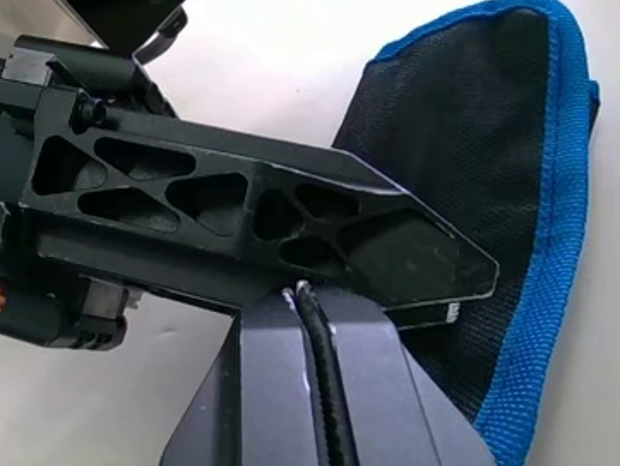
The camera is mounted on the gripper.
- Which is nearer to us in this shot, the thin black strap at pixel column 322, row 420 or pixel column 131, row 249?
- the thin black strap at pixel column 322, row 420
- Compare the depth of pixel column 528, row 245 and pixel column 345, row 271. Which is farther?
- pixel column 528, row 245
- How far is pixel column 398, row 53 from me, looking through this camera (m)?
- 0.211 m
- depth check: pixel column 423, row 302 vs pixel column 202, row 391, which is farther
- pixel column 423, row 302
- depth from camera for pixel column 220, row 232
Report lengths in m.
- 0.110 m
